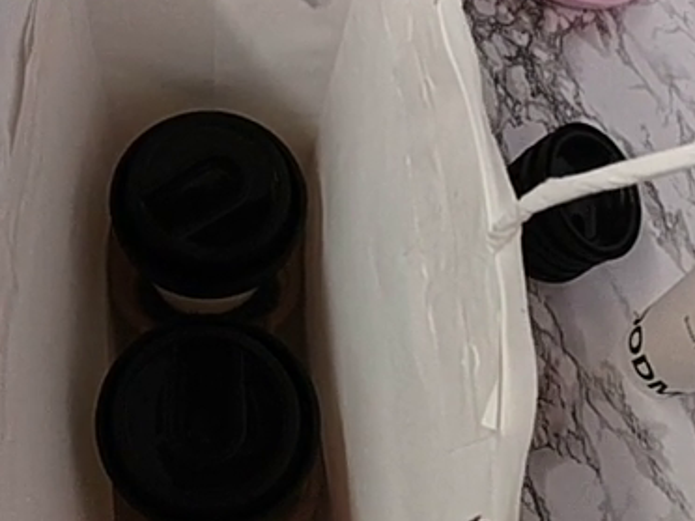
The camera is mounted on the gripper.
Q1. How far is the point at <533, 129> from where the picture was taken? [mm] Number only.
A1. 491

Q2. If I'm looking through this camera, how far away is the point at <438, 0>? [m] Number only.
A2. 0.157

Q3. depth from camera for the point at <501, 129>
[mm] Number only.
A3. 484

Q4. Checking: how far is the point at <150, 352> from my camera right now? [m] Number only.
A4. 0.240

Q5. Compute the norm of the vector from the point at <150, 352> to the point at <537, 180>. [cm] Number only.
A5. 24.2

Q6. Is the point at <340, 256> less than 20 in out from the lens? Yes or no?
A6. Yes

